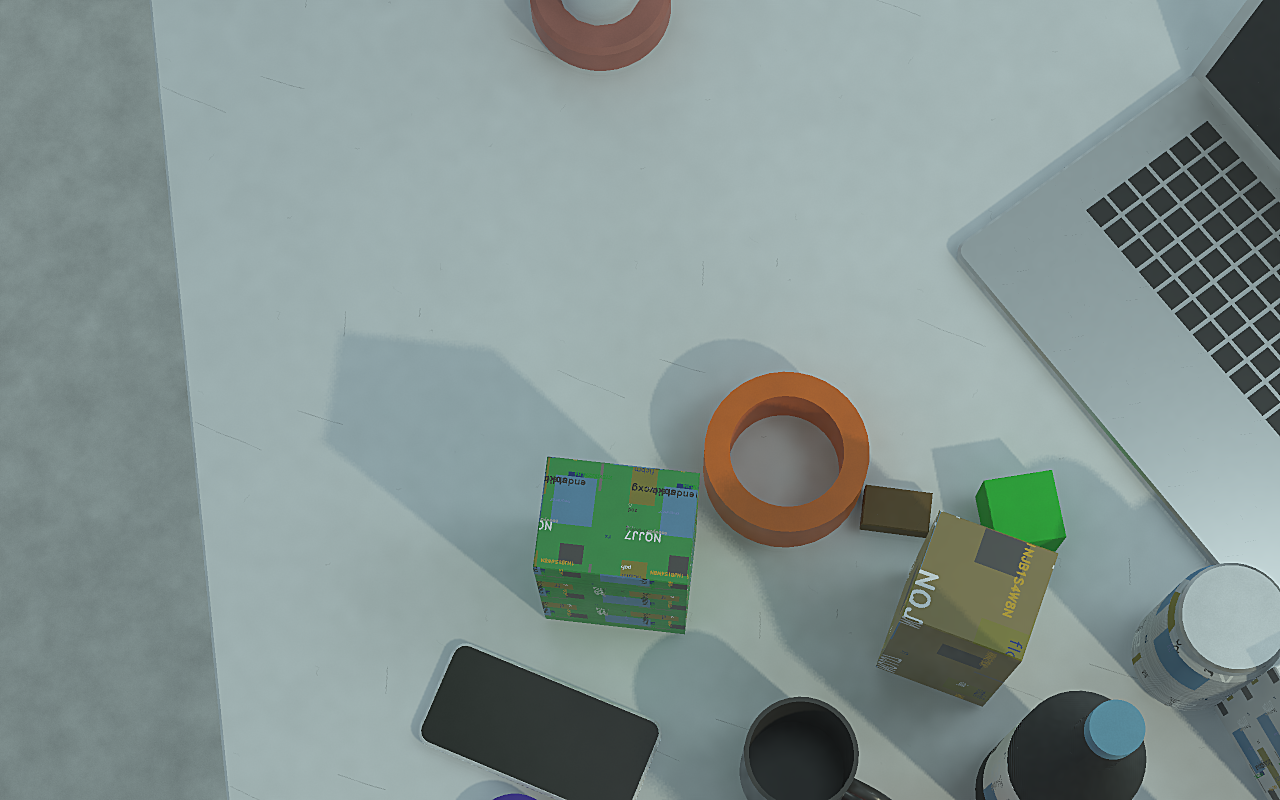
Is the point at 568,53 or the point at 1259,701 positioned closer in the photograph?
the point at 1259,701

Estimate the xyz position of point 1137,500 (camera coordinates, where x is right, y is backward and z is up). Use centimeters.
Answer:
(33.8, -161.5, -6.8)

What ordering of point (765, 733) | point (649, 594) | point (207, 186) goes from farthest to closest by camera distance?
point (207, 186) > point (765, 733) > point (649, 594)

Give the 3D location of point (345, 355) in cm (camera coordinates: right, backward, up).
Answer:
(-20.4, -164.8, 3.1)

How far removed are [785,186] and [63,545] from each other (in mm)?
1177

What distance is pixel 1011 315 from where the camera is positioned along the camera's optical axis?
1639mm

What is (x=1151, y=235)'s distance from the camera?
1.653 m

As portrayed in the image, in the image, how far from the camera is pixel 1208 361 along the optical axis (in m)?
1.629

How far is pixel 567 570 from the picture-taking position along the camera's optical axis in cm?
143.5

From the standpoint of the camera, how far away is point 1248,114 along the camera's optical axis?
1.661 metres

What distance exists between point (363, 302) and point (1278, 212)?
64.2cm

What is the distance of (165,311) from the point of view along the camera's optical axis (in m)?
2.628

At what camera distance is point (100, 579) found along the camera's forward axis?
254.5 centimetres

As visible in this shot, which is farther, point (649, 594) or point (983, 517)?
point (983, 517)

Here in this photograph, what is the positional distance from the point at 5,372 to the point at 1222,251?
146.3cm

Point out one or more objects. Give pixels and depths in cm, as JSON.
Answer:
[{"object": "box", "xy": [616, 544], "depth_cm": 143.9}, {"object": "phone", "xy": [537, 729], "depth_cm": 156.7}]

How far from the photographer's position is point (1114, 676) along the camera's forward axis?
1.582 meters

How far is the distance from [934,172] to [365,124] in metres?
0.406
